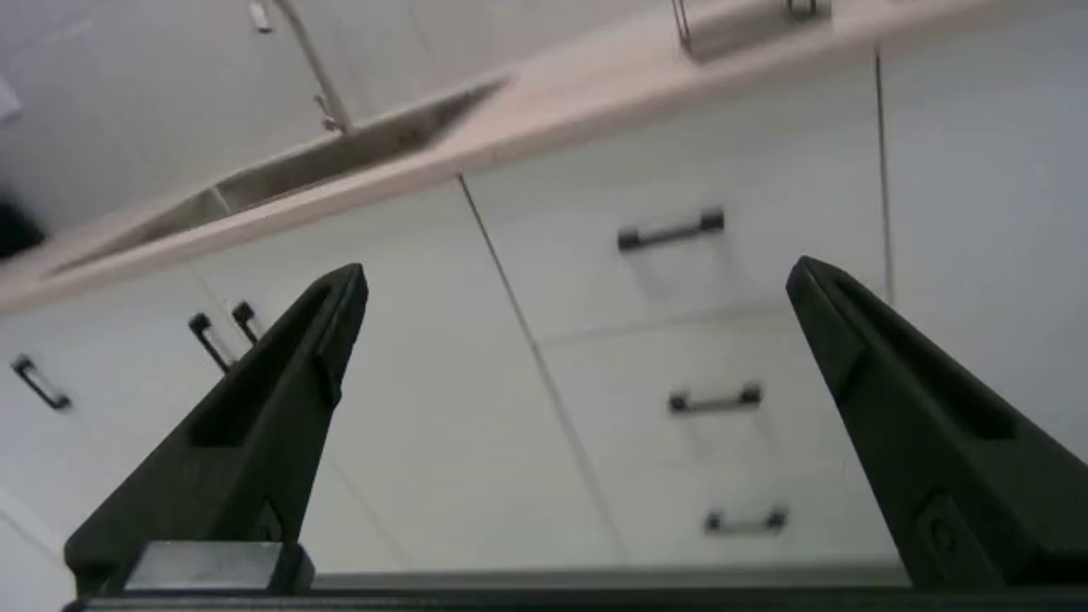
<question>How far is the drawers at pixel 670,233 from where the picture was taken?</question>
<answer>about 53.6 centimetres</answer>
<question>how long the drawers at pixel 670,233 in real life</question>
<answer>about 36.1 centimetres</answer>
